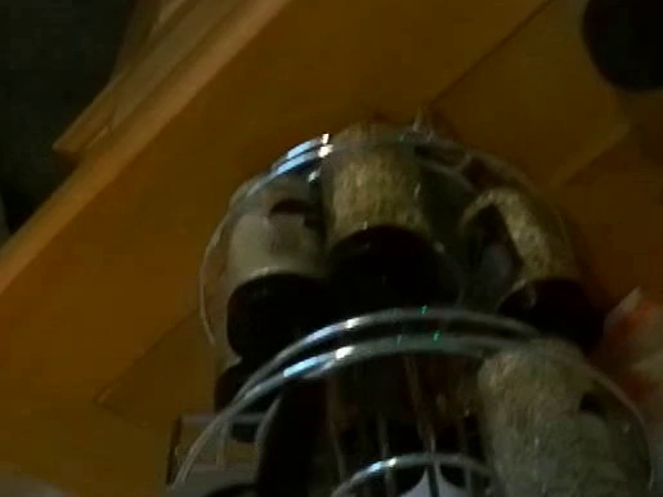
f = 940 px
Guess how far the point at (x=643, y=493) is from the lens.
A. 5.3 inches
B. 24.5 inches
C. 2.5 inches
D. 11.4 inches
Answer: D.
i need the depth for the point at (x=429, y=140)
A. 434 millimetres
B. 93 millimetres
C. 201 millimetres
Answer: A.
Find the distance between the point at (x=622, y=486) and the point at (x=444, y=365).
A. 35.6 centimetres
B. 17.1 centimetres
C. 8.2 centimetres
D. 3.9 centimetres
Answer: C.
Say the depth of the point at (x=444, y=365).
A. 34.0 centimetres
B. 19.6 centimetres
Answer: A.
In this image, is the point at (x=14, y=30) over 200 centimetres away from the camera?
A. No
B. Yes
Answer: A.
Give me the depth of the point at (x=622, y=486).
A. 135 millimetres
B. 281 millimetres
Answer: B.
